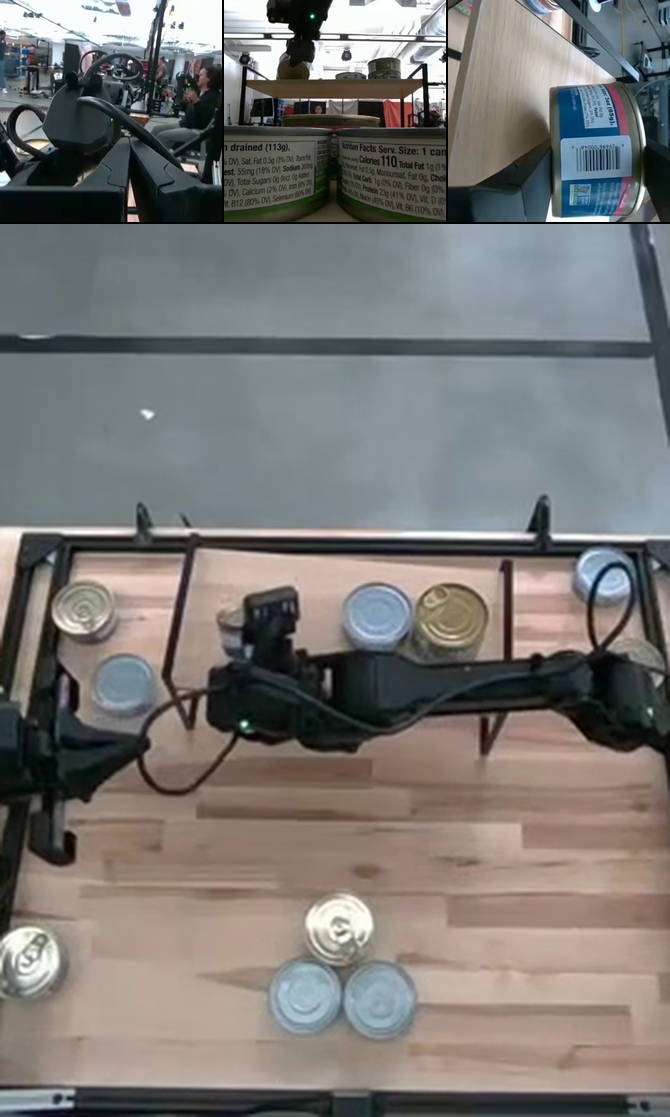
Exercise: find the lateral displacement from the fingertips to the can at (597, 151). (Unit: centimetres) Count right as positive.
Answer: -0.3
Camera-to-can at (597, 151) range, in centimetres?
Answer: 8.9
